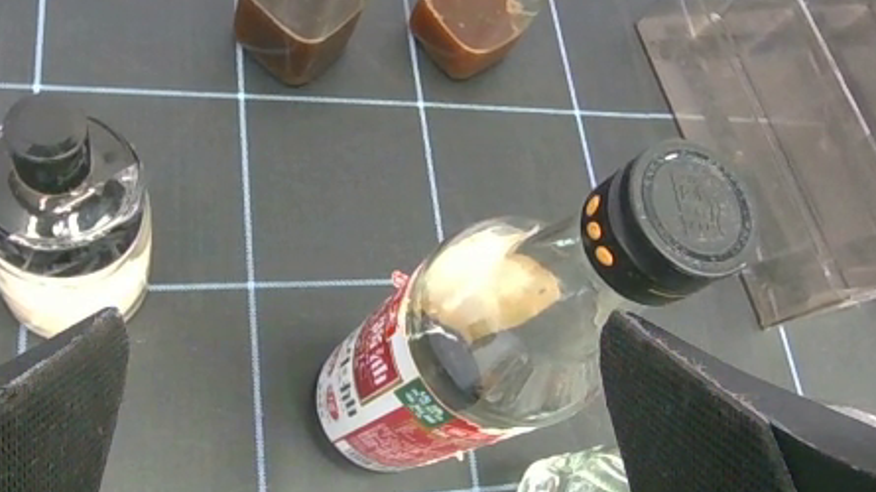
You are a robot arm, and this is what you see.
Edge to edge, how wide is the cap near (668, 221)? It measures about 3.6 centimetres.
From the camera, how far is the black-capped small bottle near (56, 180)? It's 24.5 centimetres away.
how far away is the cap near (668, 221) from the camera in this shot Looks like 15.5 centimetres.
